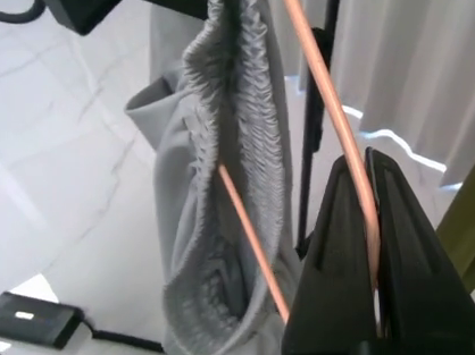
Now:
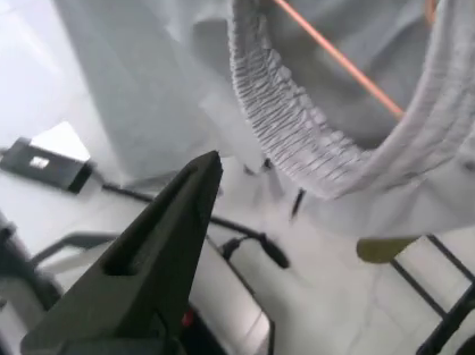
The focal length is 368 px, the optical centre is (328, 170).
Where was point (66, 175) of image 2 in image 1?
[52, 328]
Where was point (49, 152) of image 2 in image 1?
[35, 304]
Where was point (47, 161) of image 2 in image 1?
[31, 315]
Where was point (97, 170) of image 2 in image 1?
[87, 317]
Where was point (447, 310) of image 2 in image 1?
out of view
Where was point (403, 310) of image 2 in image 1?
out of view
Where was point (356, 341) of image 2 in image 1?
out of view
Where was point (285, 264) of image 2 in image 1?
out of view
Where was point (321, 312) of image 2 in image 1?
out of view
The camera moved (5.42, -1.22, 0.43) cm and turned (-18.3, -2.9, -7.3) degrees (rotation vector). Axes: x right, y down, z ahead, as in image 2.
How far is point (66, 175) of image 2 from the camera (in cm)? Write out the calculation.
Match in image 1: (52, 328)
Lens distortion: small
With the camera's turn undone = (52, 328) rotated by (18.3, 2.9, 7.3) degrees = (87, 168)
Shift in x = 87 - 66 = 21 px
Pixels from centre = 87 - 328 = -241 px
Depth = (focal length · move right - pixels from centre · move ahead) / shift = (368 · 5.42 - (-241) · 0.43) / 21 = (1994.56 - (-103.63)) / 21 = 2098.19 / 21 = 99.9 cm
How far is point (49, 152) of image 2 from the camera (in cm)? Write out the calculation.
Match in image 1: (35, 304)
Lens distortion: too large to triangulate
Depth by eye ≈ 102.4 cm
